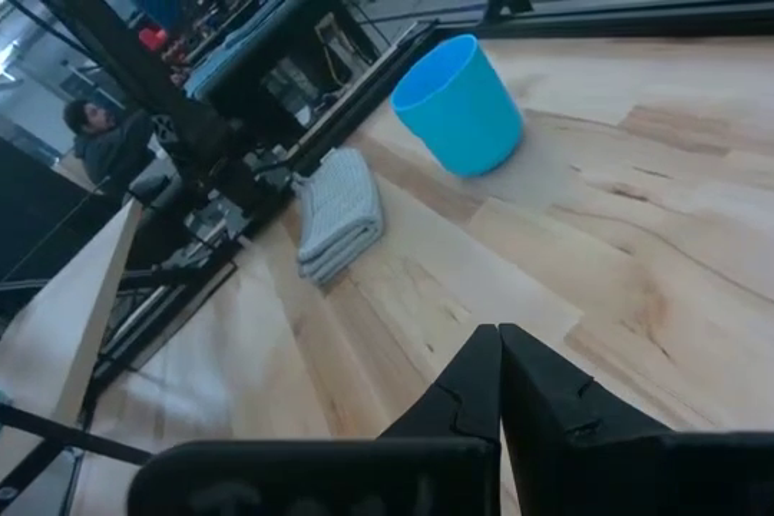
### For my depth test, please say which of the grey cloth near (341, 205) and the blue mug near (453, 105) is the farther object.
The grey cloth.

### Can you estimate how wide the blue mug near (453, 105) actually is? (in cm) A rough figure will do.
8 cm.

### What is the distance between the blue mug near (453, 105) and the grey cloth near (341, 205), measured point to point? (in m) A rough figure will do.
0.20 m.

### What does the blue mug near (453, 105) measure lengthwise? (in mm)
117 mm.

